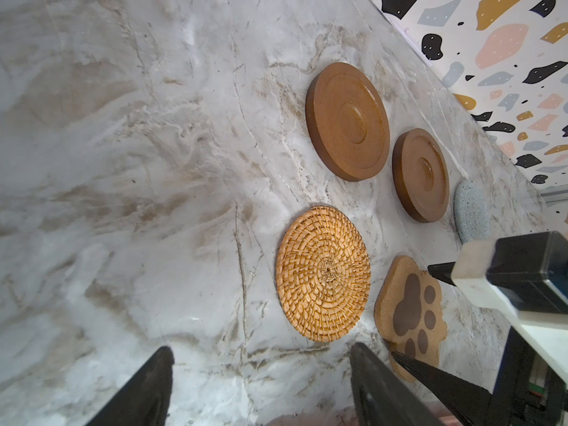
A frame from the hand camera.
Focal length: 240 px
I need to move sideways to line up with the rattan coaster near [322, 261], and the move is 0.052 m to the right.
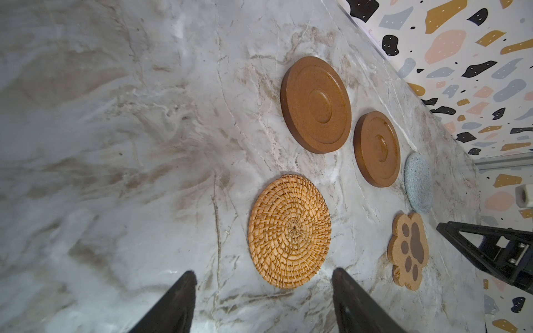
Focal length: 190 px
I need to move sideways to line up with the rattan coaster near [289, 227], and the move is 0.027 m to the right.
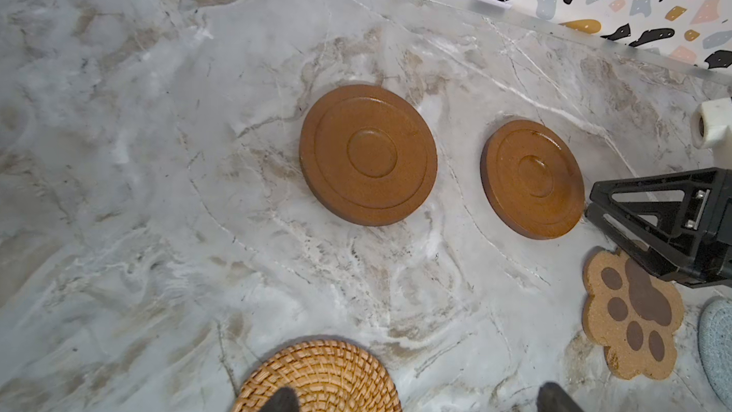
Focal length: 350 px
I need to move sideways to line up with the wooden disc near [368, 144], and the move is 0.038 m to the left.
